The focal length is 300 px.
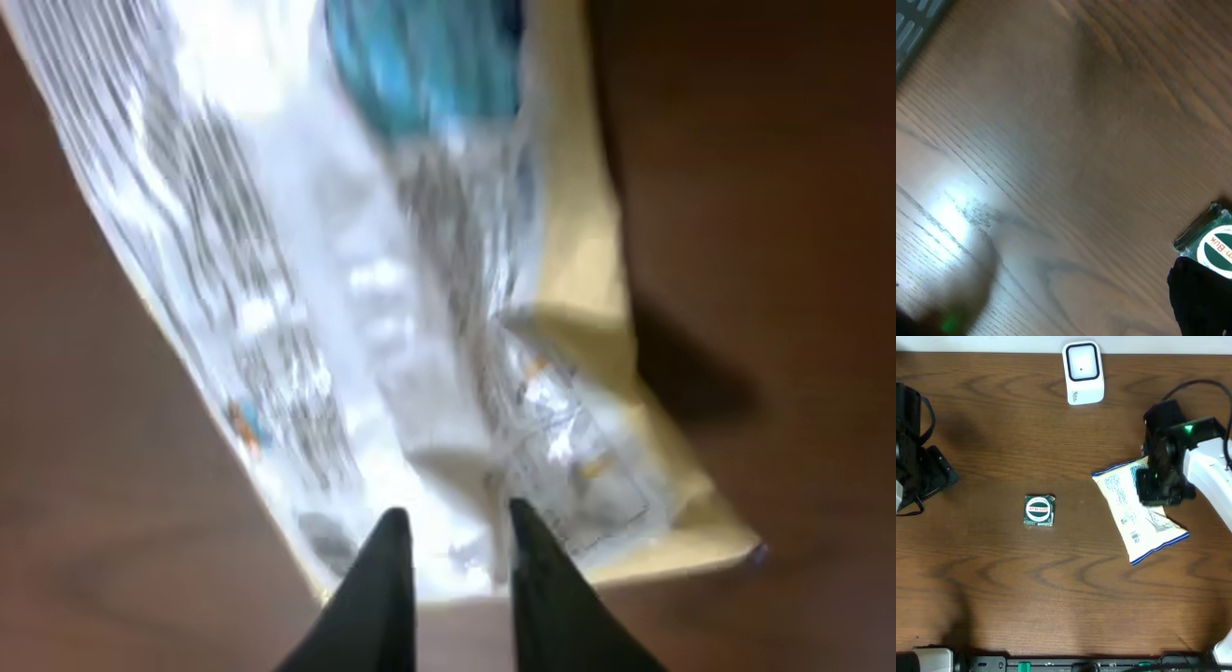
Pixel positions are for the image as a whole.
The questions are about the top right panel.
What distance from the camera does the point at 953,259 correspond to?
32.9 centimetres

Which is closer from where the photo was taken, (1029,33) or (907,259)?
(1029,33)

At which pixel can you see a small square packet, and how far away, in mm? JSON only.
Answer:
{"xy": [1223, 245], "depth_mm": 315}

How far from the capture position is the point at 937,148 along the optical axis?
30.7 cm

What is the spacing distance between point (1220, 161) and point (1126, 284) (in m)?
0.162

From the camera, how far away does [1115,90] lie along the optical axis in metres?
0.309

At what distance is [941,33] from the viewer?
0.287 meters

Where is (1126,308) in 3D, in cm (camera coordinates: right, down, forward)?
(6.9, 15.7, 35.1)

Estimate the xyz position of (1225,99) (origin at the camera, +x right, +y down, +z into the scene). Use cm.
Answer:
(15.5, -6.6, 31.8)

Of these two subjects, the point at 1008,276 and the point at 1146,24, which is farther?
the point at 1008,276

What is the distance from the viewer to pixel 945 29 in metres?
0.287

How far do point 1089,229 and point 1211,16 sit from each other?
0.237 metres

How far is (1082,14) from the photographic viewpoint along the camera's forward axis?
295 millimetres

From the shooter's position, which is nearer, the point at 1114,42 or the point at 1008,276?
the point at 1114,42

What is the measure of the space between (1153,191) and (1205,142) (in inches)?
2.72

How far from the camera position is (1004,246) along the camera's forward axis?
1.083 feet

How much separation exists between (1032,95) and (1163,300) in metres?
0.264

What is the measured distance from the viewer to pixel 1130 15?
11.74 inches
